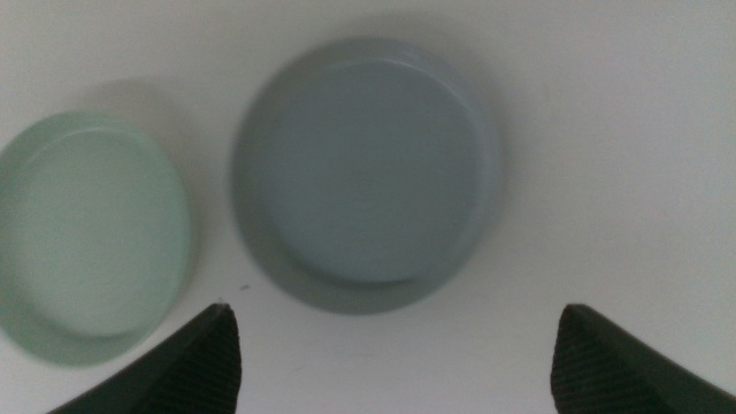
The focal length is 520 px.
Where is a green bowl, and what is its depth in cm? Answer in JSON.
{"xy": [92, 230], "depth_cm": 40.2}
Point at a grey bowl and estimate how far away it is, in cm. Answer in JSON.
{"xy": [362, 174], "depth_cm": 35.5}
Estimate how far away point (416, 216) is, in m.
0.345
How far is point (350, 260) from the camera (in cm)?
35.3
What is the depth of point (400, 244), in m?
0.346
